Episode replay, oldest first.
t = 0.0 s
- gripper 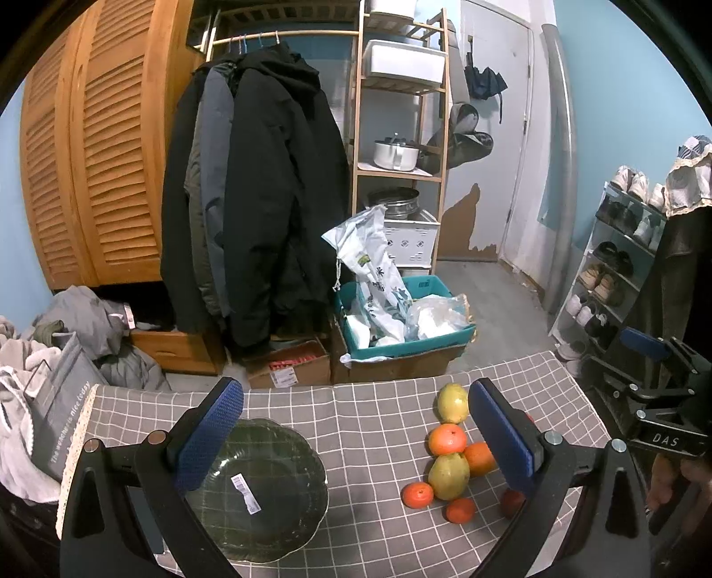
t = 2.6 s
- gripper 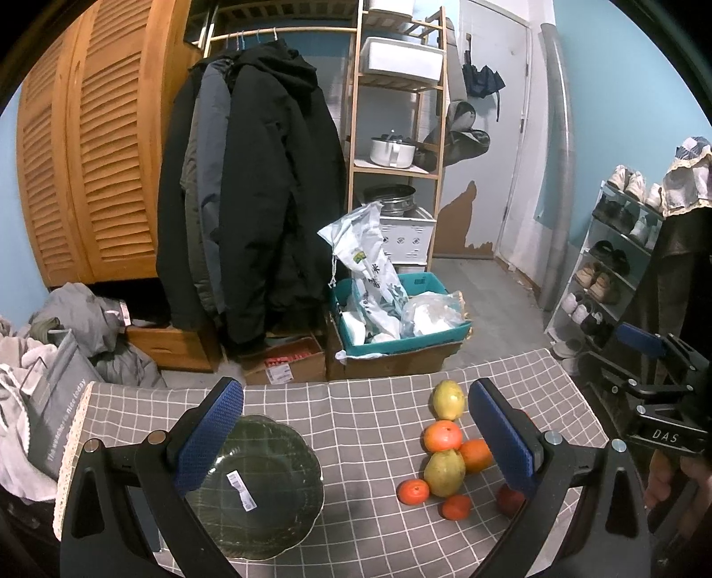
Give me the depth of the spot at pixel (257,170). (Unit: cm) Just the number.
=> 50.4
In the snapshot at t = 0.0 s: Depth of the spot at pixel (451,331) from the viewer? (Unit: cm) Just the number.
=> 71.6
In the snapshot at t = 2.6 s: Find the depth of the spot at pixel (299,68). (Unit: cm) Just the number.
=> 49.1
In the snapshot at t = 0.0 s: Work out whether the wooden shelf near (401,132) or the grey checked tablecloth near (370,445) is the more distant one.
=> wooden shelf
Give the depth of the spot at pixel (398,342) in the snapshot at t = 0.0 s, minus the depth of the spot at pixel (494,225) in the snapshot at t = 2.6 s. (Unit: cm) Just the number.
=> -109.8
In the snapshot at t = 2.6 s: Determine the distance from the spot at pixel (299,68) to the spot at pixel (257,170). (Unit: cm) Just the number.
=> 31.5
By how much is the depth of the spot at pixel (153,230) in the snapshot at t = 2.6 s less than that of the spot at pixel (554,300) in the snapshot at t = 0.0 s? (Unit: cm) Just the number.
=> 78.7
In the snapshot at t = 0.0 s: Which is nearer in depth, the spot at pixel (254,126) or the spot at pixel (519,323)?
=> spot at pixel (254,126)
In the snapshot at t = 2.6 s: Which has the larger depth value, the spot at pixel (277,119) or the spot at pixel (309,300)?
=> spot at pixel (309,300)
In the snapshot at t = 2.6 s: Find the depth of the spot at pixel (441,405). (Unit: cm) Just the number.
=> 44.2
